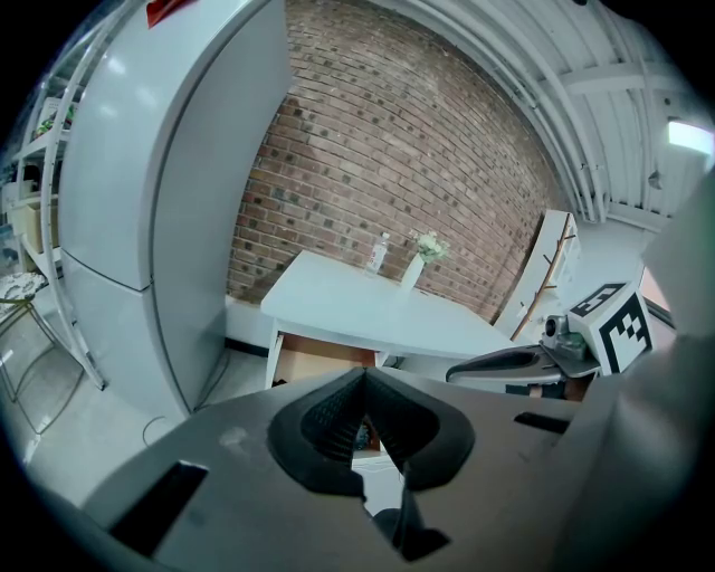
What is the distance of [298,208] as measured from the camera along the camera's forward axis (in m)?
0.731

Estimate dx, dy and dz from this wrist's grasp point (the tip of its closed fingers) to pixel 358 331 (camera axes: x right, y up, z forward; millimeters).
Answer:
(-11, -39, 234)

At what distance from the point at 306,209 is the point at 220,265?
1.511ft

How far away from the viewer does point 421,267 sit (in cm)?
81.4

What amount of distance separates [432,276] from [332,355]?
0.814m

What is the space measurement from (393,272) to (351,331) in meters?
0.686

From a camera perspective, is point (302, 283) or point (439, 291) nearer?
point (302, 283)

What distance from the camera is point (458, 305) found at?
109.0cm

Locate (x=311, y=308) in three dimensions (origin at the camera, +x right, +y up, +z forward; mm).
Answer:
(-103, -47, 350)

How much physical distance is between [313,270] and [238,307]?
0.567 metres

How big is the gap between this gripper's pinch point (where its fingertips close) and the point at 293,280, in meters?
0.385

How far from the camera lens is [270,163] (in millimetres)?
620

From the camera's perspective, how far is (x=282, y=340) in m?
0.396

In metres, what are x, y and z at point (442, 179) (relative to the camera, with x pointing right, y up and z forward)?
(0.468, 0.606, 0.802)

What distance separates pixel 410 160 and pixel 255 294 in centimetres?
108.7

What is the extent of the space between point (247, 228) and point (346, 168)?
556mm

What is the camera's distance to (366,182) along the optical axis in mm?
747

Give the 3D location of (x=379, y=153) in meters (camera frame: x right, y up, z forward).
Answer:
(0.096, 0.652, 0.699)

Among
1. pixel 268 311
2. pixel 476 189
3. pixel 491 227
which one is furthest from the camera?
pixel 491 227

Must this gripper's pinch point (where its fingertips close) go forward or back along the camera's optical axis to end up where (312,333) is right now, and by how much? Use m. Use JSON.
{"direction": "forward", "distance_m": 0.281}

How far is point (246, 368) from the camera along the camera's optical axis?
79.4 cm

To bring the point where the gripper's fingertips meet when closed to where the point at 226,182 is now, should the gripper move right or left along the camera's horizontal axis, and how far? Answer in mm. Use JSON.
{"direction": "left", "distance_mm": 457}

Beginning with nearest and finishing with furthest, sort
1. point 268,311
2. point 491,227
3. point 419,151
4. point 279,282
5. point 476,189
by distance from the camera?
point 268,311
point 279,282
point 419,151
point 476,189
point 491,227

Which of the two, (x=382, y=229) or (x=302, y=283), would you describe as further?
(x=382, y=229)

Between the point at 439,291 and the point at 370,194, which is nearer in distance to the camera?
the point at 370,194

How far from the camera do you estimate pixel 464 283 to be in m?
1.121

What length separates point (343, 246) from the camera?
0.848 metres
